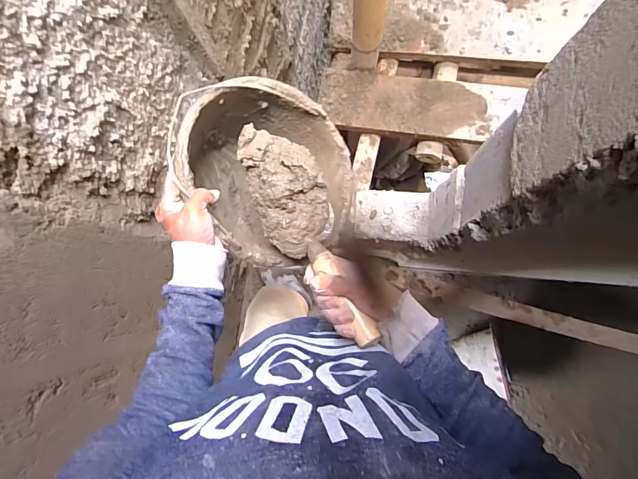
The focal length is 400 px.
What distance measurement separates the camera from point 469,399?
1.389 ft

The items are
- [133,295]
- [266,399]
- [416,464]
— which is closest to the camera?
[416,464]

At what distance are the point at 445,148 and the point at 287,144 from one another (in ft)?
2.94

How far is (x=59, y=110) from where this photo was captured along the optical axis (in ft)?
1.65

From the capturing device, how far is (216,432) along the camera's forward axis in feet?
0.98

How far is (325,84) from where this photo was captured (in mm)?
1274

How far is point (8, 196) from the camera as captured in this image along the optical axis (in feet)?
1.40

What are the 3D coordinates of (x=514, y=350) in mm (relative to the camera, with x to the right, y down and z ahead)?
(615, 351, 1268)

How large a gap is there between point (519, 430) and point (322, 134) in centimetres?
46.1

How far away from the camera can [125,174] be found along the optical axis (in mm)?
650

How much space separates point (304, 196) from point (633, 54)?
1.177 feet

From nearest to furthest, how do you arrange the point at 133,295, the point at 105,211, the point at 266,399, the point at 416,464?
the point at 416,464 < the point at 266,399 < the point at 105,211 < the point at 133,295

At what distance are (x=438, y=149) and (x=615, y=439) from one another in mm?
1079

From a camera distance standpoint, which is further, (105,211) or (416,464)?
(105,211)

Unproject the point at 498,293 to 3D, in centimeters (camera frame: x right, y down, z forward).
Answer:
(59.8, 17.8, 133.8)

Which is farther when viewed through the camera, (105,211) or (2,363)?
(105,211)

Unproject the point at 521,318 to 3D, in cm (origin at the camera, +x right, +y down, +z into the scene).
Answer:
(61.7, 24.1, 122.8)

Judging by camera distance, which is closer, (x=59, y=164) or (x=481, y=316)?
(x=59, y=164)

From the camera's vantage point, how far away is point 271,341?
50.0 centimetres

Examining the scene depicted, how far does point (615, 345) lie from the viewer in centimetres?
123.8

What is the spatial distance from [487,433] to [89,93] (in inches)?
25.28

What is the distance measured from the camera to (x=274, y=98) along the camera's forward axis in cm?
58.9

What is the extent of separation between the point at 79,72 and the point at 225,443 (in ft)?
1.65
